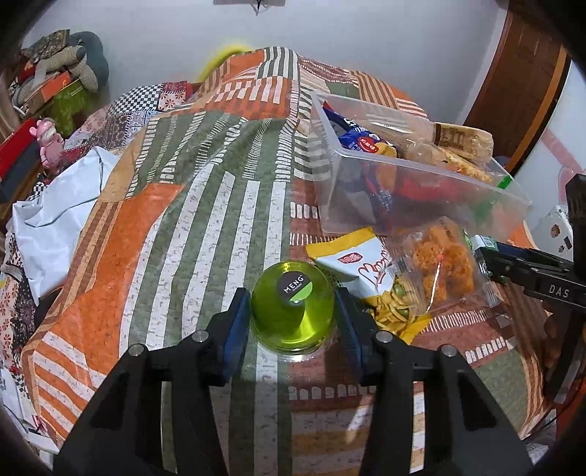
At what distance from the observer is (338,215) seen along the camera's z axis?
0.518 feet

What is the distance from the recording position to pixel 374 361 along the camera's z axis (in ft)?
0.213

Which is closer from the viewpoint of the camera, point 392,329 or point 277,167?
point 392,329

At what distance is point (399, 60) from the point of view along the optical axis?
3.767 ft

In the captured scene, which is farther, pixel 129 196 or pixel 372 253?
pixel 129 196

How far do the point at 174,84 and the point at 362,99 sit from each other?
683mm

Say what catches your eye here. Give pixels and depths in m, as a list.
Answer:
- yellow-and-white snack bag (361,266): 0.124 m
- green jelly cup (292,311): 0.098 m
- patchwork bedspread (176,227): 0.153 m

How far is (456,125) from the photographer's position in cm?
19.0

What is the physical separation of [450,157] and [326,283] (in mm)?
193

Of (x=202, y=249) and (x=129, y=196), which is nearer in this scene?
(x=202, y=249)

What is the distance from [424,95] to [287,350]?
7.017ft

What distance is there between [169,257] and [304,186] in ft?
0.437

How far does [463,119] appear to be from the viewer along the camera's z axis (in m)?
1.533

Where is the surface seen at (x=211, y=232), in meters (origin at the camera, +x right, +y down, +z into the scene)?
(-0.063, -0.003, 0.164)

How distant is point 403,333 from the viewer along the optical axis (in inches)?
4.10

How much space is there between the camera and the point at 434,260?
0.407 feet

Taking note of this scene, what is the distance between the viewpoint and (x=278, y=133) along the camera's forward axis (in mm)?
251

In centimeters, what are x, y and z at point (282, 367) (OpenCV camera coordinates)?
(-0.6, 7.0, 10.6)
